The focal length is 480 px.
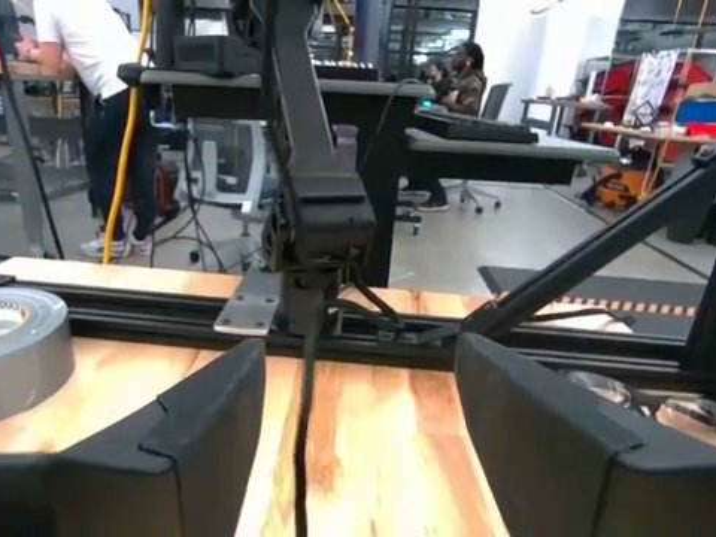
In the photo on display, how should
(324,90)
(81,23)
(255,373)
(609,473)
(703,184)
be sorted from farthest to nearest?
1. (81,23)
2. (324,90)
3. (703,184)
4. (255,373)
5. (609,473)

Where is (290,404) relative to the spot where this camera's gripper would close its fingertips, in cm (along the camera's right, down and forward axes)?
(-5.5, 8.6, 26.1)

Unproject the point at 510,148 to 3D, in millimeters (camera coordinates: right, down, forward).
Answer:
(246, -194, 803)

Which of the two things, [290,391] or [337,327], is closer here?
[290,391]

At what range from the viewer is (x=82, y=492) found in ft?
0.118

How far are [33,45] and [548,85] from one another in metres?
4.590

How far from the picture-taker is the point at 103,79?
2174mm

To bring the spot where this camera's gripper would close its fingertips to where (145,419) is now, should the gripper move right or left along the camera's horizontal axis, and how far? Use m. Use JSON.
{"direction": "left", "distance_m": 0.031}

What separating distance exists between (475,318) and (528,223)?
3.953 m

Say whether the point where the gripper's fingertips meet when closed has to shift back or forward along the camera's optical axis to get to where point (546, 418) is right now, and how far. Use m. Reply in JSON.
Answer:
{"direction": "back", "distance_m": 0.034}

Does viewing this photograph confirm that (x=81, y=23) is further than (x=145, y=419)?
Yes

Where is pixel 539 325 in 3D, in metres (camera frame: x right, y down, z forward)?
(0.196, 0.063, 0.540)

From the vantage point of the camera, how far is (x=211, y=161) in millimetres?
2191

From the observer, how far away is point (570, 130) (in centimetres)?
531.3

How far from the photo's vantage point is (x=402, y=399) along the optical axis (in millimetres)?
395

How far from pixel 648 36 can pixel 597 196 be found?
1.571m

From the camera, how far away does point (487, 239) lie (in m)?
3.581

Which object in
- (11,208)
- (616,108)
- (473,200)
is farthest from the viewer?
(616,108)

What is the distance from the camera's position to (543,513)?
0.253 feet

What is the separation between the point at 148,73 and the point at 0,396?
1.889 feet

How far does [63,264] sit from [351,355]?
39.8cm

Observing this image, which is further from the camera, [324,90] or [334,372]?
[324,90]

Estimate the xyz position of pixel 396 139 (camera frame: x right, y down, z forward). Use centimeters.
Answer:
(6.0, -20.8, 78.7)

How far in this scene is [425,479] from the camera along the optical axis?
315mm

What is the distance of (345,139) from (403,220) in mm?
2974

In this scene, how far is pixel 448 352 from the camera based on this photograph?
0.436 metres

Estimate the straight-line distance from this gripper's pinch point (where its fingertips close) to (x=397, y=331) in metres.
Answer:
0.344
